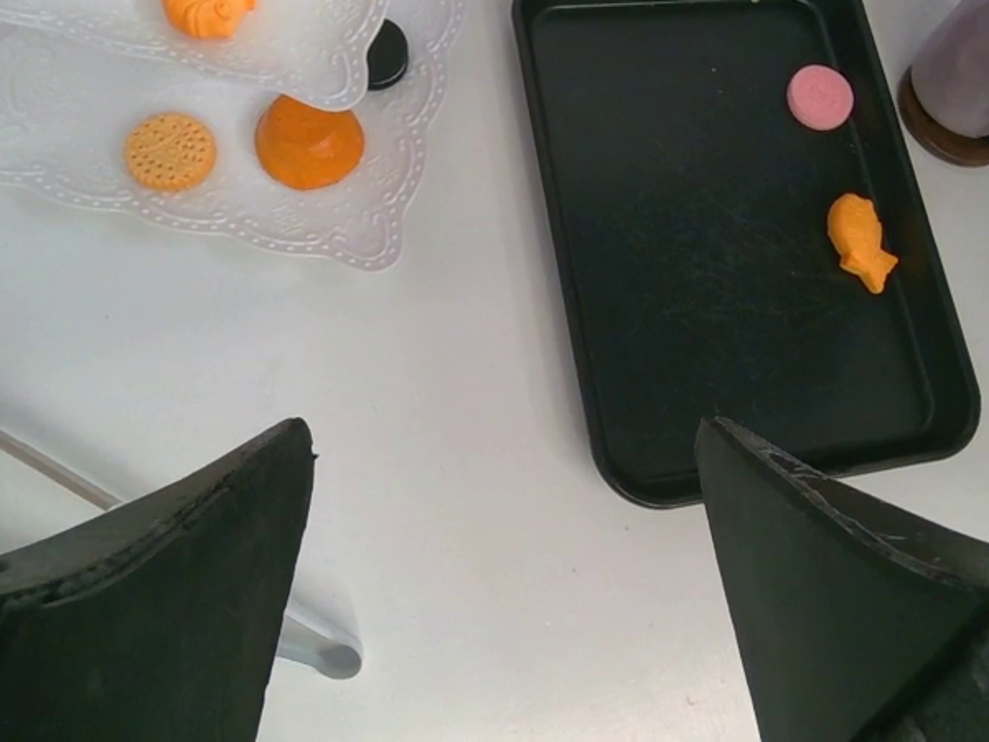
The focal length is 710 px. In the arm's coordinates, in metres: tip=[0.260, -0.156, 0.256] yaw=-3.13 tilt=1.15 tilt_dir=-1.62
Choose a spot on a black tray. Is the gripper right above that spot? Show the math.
Black tray: at (726, 325)
Going straight down, the gripper lands at: (444, 498)
Error right in the image ≈ 0.169 m
Error up in the image ≈ 0.104 m
Image right, in the arm's axes = (cos(yaw), sin(yaw)) = (cos(-3.13), sin(-3.13)) = (-1.000, -0.012)
Image up, in the arm's axes = (-sin(yaw), cos(yaw)) = (0.012, -1.000)
Move = error right * image right + error up * image up = 0.169 * (-1.000, -0.012) + 0.104 * (0.012, -1.000) = (-0.168, -0.106) m
Target = tip + move = (0.260, -0.156) + (-0.168, -0.106) = (0.092, -0.262) m
Length of the move = sqrt((-0.168)^2 + (-0.106)^2) = 0.199 m
Lined up (within 0.02 m)? 0.199 >= 0.02, so no
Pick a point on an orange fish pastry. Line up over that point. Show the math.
Orange fish pastry: at (856, 230)
Going straight down, the gripper lands at: (444, 498)
Error right in the image ≈ 0.252 m
Error up in the image ≈ 0.164 m
Image right, in the arm's axes = (cos(yaw), sin(yaw)) = (cos(-3.13), sin(-3.13)) = (-1.000, -0.012)
Image up, in the arm's axes = (-sin(yaw), cos(yaw)) = (0.012, -1.000)
Move = error right * image right + error up * image up = 0.252 * (-1.000, -0.012) + 0.164 * (0.012, -1.000) = (-0.250, -0.167) m
Target = tip + move = (0.260, -0.156) + (-0.250, -0.167) = (0.010, -0.323) m
Length of the move = sqrt((-0.250)^2 + (-0.167)^2) = 0.301 m
Already lined up (within 0.02 m)? 0.301 >= 0.02, so no
